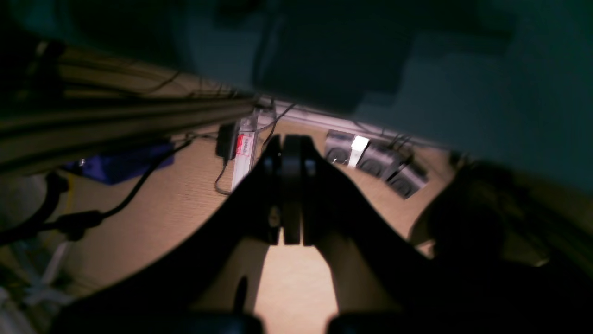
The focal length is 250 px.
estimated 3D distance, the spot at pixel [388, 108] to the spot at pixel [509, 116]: 8 centimetres
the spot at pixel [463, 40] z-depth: 16 centimetres
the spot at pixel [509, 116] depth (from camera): 16 centimetres
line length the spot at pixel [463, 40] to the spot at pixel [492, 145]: 7 centimetres
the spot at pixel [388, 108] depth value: 18 centimetres
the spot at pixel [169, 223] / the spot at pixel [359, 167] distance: 87 centimetres
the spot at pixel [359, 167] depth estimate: 83 centimetres
